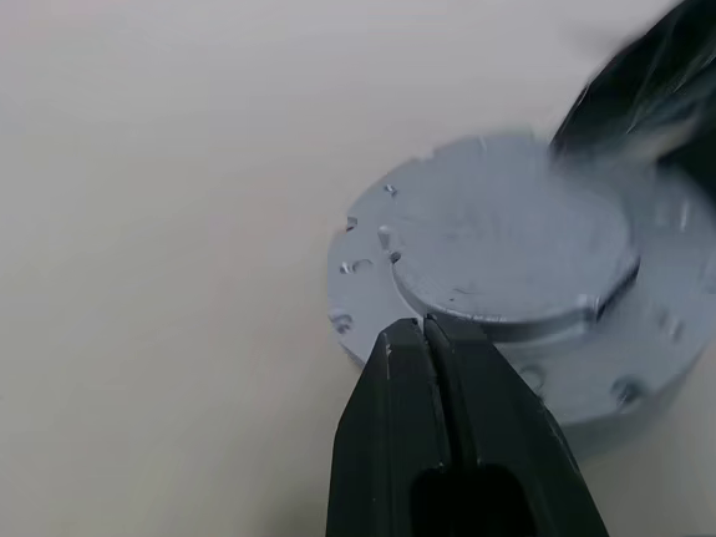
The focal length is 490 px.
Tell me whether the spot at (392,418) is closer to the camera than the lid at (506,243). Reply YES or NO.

YES.

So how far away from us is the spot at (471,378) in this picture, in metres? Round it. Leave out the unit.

0.07

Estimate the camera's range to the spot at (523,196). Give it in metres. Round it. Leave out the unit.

0.12

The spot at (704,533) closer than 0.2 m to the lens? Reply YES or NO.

YES.

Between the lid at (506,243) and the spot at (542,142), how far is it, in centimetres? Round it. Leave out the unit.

4

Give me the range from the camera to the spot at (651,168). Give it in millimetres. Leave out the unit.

126

